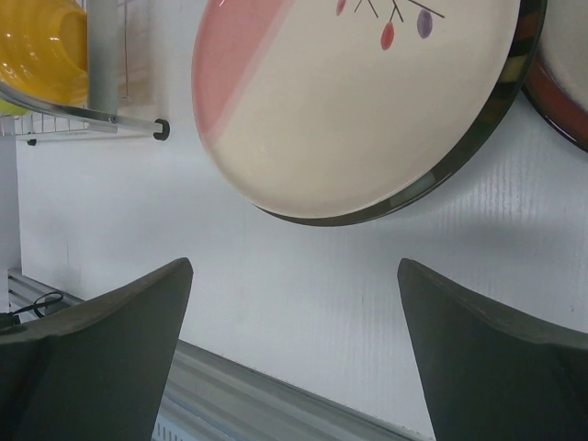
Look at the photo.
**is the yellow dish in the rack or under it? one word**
in

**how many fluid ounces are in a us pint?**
16 fluid ounces

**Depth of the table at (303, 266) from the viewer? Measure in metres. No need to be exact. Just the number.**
0.30

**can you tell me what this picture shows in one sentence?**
a gripper's two dark fingers reach over a white surface with a cream and pink plate on it, part of another dish at the right edge, and a rack holding something yellow at the top left.

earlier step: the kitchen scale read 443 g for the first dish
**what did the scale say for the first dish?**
443 g

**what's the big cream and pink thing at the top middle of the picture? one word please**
plate

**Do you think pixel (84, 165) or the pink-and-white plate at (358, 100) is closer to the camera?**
pink-and-white plate at (358, 100)

